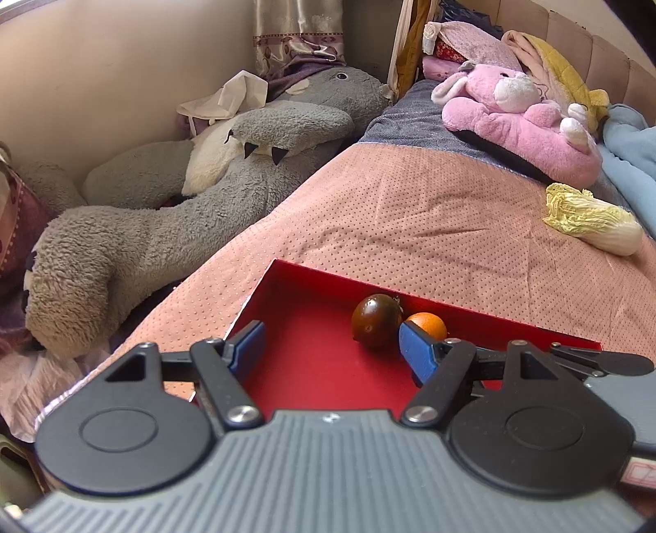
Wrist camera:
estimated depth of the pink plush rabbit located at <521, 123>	460 millimetres.
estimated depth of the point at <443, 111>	572 millimetres.
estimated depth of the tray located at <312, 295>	249 millimetres.
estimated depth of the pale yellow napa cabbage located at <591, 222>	345 millimetres.
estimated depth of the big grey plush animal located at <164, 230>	603 millimetres.
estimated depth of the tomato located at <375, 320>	209 millimetres.
